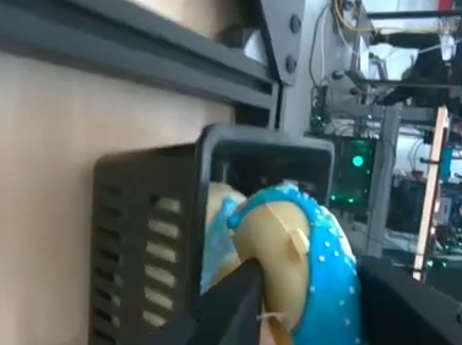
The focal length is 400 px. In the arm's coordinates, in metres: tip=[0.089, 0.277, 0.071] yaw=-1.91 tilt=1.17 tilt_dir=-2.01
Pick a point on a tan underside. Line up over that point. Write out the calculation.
Tan underside: pixel (278, 268)
Spot straight below the gripper: (111, 226)
Gap right in the image ≈ -0.014 m, ignoring height (the point only appears right of the landing spot because of the viewpoint)
Gap up in the image ≈ 0.010 m, ignoring height (the point only appears below the landing spot because of the viewpoint)
Image right, in the arm's axes = (cos(yaw), sin(yaw)) = (cos(-1.91), sin(-1.91)) = (-0.333, -0.943)
Image up, in the arm's axes = (-sin(yaw), cos(yaw)) = (0.943, -0.333)
Move = gap right * image right + gap up * image up = -0.014 * (-0.333, -0.943) + 0.010 * (0.943, -0.333) = (0.014, 0.010) m
Goal = tip + move = (0.089, 0.277) + (0.014, 0.010) = (0.103, 0.287) m
Length of the move = sqrt(0.014^2 + 0.010^2) = 0.017 m
Lined up before the move (within 0.02 m)? 0.017 < 0.02, so yes
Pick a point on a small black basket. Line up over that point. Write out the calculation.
Small black basket: pixel (148, 226)
Spot straight below the gripper: (111, 226)
Gap right in the image ≈ -0.007 m, ignoring height (the point only appears right of the landing spot because of the viewpoint)
Gap up in the image ≈ 0.008 m
Image right, in the arm's axes = (cos(yaw), sin(yaw)) = (cos(-1.91), sin(-1.91)) = (-0.333, -0.943)
Image up, in the arm's axes = (-sin(yaw), cos(yaw)) = (0.943, -0.333)
Move = gap right * image right + gap up * image up = -0.007 * (-0.333, -0.943) + 0.008 * (0.943, -0.333) = (0.010, 0.004) m
Goal = tip + move = (0.089, 0.277) + (0.010, 0.004) = (0.099, 0.281) m
Length of the move = sqrt(0.010^2 + 0.004^2) = 0.011 m
Lined up before the move (within 0.02 m)? 0.011 < 0.02, so yes
